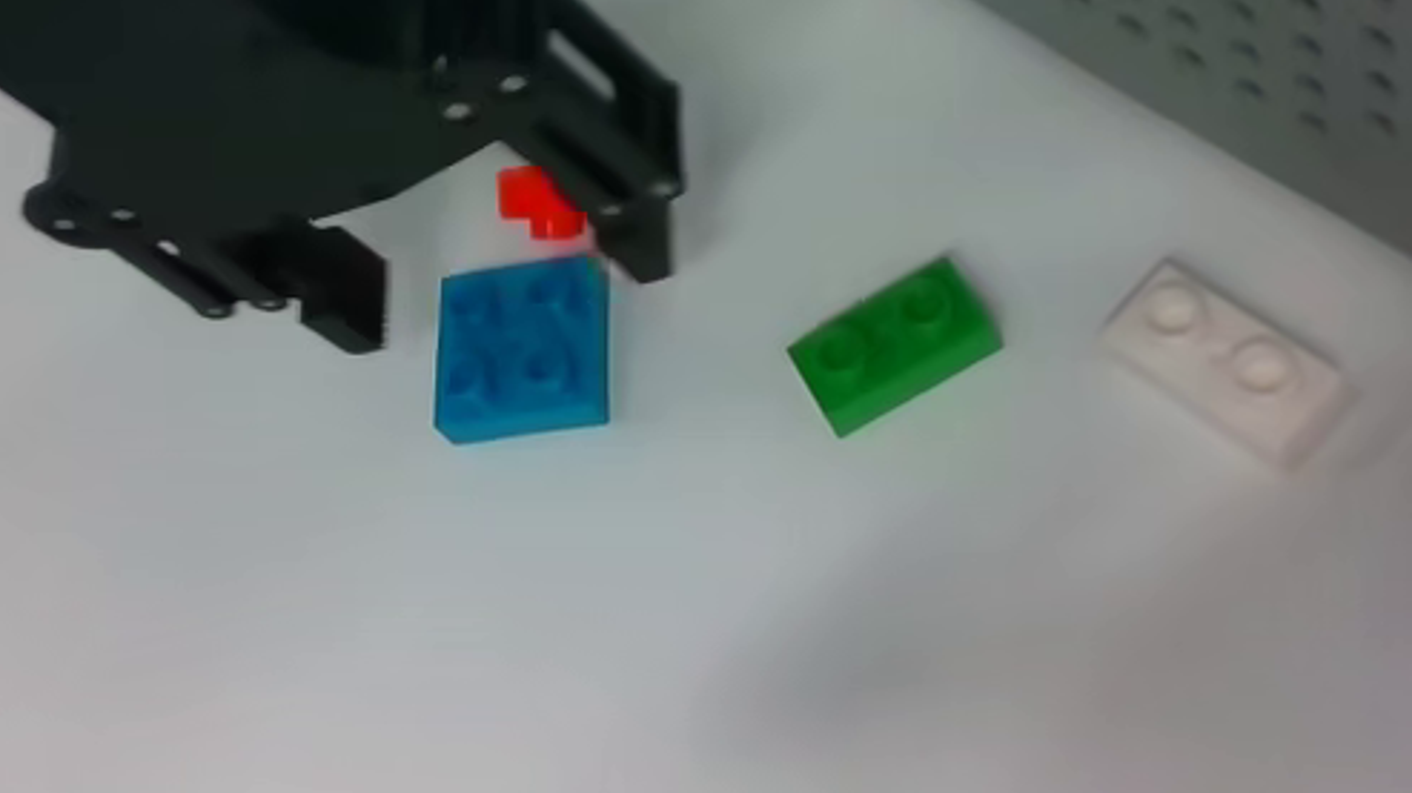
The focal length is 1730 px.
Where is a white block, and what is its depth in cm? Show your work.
Position in the image: (1250, 379)
Edge pixels: (1197, 410), (1256, 319)
Size in pixels = sqrt((1256 - 1197)**2 + (410 - 319)**2) = 108 px
Real size ~ 1.6 cm
Depth = focal length * real size / size in pixels = 1730 * 1.6 / 108 = 25.6 cm
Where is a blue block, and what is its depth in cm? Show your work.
Position in the image: (525, 330)
Edge pixels: (522, 267), (522, 433)
Size in pixels = 433 - 267 = 166 px
Real size ~ 3.2 cm
Depth = focal length * real size / size in pixels = 1730 * 3.2 / 166 = 33.3 cm
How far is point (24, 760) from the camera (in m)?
0.329
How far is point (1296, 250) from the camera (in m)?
0.274
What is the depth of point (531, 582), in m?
0.302
